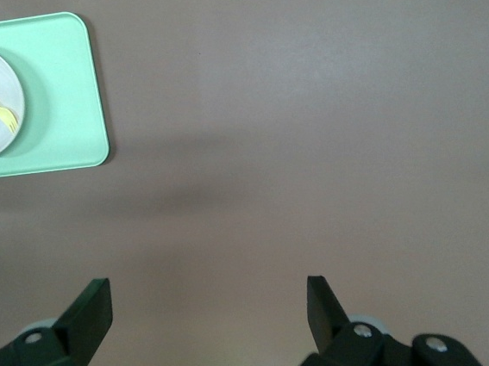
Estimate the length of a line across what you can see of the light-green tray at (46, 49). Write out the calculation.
Actual span ≈ 26.8 cm
Edges: (14, 20), (32, 172)
Apparent span = √((32 - 14)² + (172 - 20)²) = 153 px
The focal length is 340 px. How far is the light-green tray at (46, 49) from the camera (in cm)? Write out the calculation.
Depth = focal length × actual span / apparent span = 340 × 26.8 / 153 = 59.6 cm
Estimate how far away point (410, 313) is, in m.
0.63
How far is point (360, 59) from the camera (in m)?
0.55
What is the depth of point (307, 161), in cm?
58.5
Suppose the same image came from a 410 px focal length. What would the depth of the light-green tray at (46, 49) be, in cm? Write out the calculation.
Depth = focal length × actual span / apparent span = 410 × 26.8 / 153 = 71.8 cm
